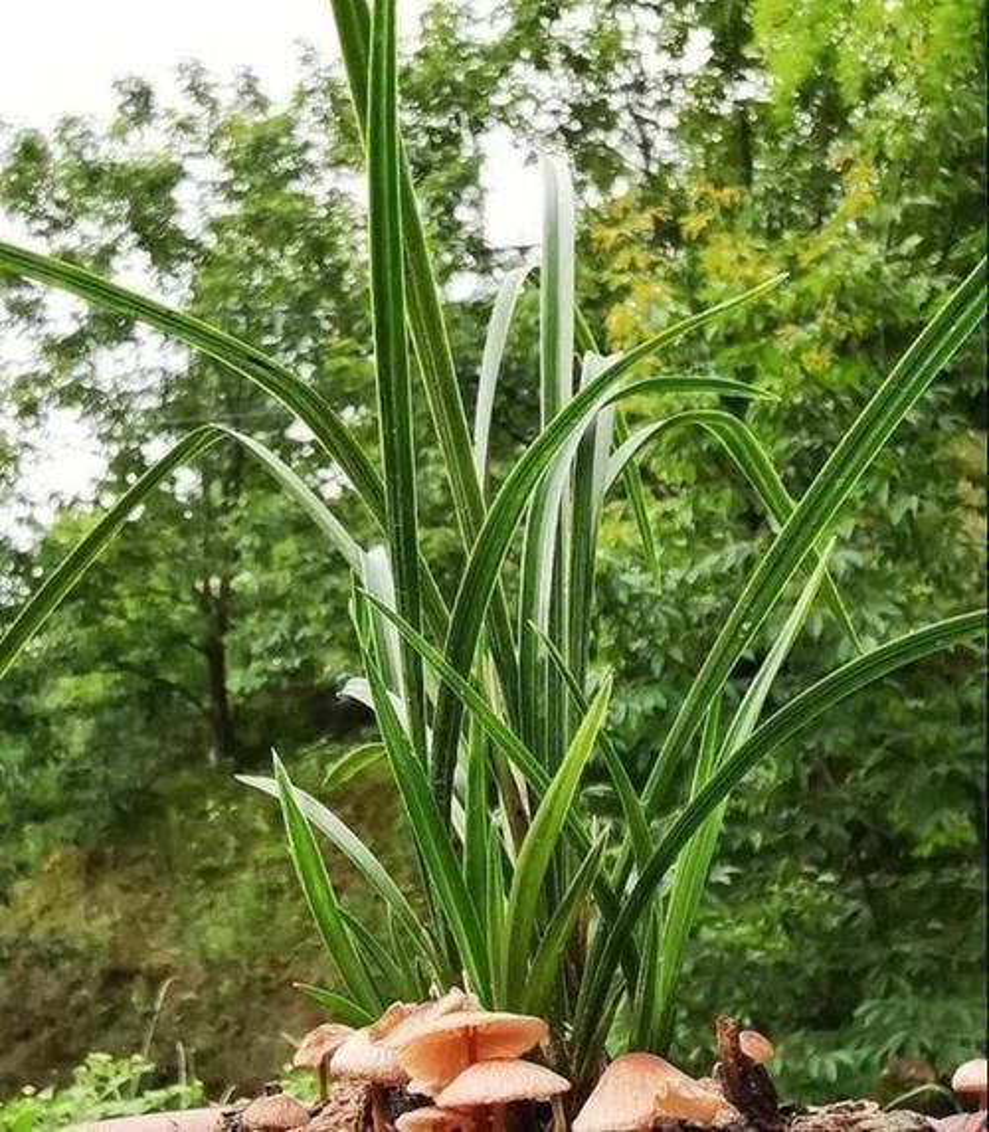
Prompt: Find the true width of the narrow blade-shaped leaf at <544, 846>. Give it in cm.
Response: 0.8 cm

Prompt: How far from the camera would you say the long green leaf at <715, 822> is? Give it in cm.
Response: 63.8 cm

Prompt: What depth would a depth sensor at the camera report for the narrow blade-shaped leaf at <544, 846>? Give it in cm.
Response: 57.7 cm

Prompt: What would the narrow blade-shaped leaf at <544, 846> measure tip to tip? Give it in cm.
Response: 9.0 cm

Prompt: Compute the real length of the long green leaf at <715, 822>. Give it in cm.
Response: 15.4 cm

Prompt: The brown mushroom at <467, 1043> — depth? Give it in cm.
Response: 56.0 cm

